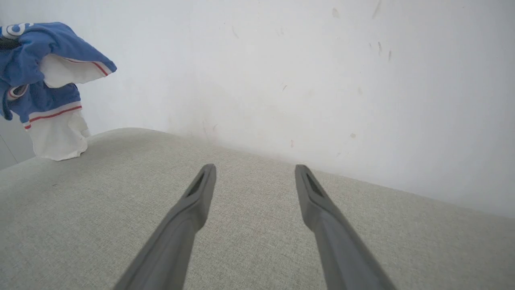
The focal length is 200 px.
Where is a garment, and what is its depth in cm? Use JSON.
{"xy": [50, 61], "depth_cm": 30.3}
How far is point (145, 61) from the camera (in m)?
0.574
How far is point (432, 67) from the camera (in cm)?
29.5
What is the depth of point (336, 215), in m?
0.073
